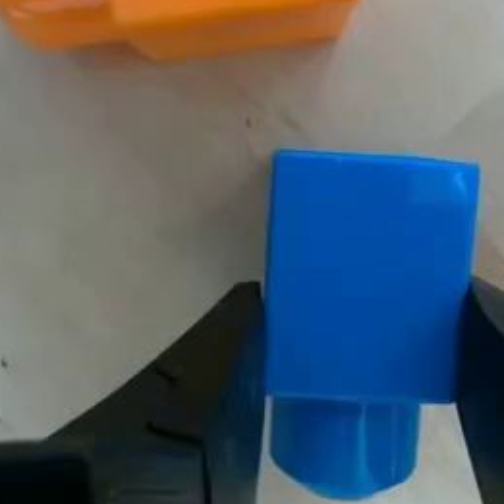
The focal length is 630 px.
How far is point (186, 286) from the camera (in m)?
0.126
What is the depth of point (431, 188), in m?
0.095
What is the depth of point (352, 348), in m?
0.096
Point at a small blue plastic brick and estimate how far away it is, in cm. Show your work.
Location: (373, 215)
Opposite edges: (351, 499), (378, 154)
Apparent size = √((378 - 351)² + (499 - 154)²) = 346 px
Physical size ≈ 5.7 cm
Distance = focal length × physical size / apparent size = 630 × 5.7 / 346 = 10.4 cm
